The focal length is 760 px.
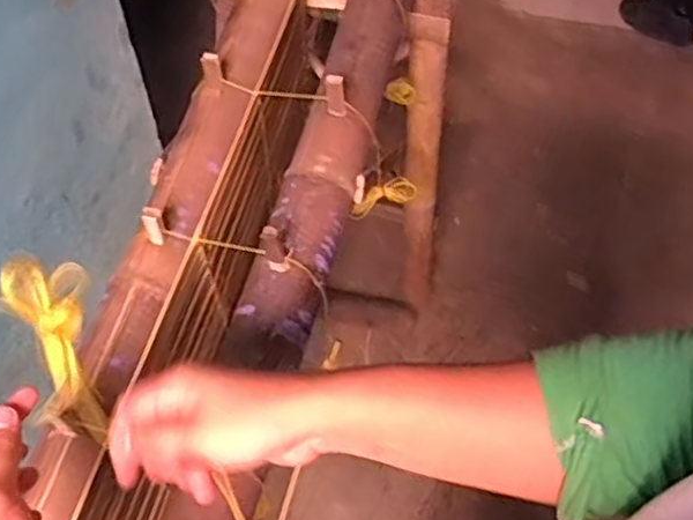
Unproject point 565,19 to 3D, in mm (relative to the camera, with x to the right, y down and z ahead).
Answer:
(607, -667, 2043)

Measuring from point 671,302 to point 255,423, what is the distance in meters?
1.476

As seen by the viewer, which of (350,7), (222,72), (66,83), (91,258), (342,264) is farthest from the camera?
(342,264)

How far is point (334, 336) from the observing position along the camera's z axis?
1.662m

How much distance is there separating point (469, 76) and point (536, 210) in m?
0.403

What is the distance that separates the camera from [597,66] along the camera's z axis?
6.518 ft

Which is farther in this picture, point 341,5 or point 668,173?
point 668,173

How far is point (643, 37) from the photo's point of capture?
2036 millimetres

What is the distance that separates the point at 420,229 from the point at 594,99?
876 mm

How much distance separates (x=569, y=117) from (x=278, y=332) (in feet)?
4.731

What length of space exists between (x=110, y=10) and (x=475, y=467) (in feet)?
2.712

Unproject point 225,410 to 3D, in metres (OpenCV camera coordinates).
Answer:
(-0.073, 0.091, 0.467)

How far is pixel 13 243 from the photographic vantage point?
97.5cm

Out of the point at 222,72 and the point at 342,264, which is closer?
the point at 222,72

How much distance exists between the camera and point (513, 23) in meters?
2.013

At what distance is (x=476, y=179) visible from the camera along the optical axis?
1.797 metres

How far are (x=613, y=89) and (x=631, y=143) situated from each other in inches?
6.54

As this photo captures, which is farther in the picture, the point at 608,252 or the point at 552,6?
the point at 552,6

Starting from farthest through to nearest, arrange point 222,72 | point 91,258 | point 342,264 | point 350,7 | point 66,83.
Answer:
1. point 342,264
2. point 91,258
3. point 66,83
4. point 350,7
5. point 222,72

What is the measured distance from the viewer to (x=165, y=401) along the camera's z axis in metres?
0.488

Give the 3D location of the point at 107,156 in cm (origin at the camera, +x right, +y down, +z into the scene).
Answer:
(-36.7, -16.0, 115.7)

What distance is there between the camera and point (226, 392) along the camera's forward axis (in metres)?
0.468

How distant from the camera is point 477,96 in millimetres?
1898
